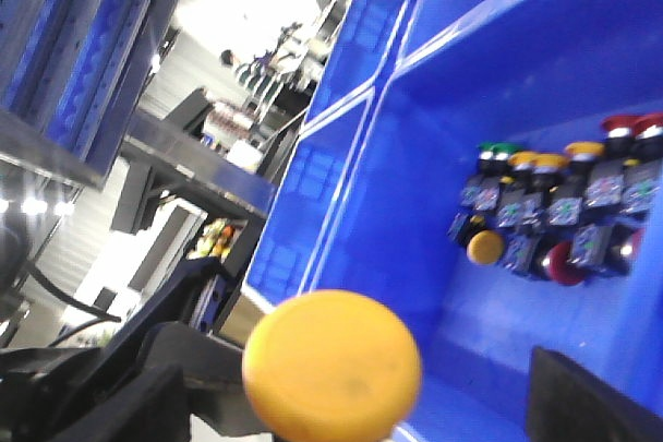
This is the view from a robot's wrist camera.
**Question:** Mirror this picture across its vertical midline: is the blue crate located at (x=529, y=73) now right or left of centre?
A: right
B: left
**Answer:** B

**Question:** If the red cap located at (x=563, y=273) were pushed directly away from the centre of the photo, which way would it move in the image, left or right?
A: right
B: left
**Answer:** A

